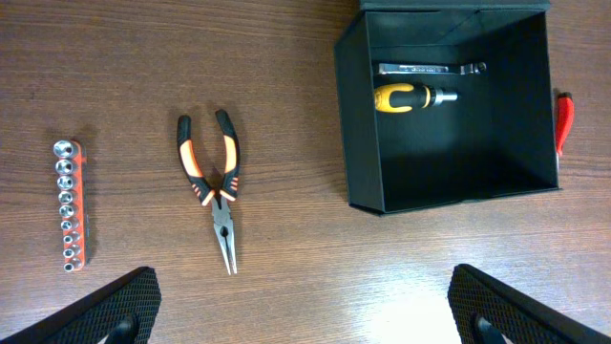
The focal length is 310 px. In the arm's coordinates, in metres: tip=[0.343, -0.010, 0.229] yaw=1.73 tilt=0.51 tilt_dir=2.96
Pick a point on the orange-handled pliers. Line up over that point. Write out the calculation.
Orange-handled pliers: at (204, 191)
Where the gripper would land: (263, 208)
Gap right in the image ~ -0.058 m
Gap up in the image ~ 0.018 m
Image right, in the arm's axes = (cos(yaw), sin(yaw)) = (cos(1.73), sin(1.73)) = (-0.159, 0.987)
Image up, in the arm's axes = (-sin(yaw), cos(yaw)) = (-0.987, -0.159)
Move = gap right * image right + gap up * image up = -0.058 * (-0.159, 0.987) + 0.018 * (-0.987, -0.159) = (-0.009, -0.060) m
Goal = tip + move = (0.343, -0.010) + (-0.009, -0.060) = (0.334, -0.070) m
Distance to move = sqrt((-0.009)**2 + (-0.060)**2) = 0.061 m
Lined up before moving (within 0.02 m)? 0.061 >= 0.02, so no
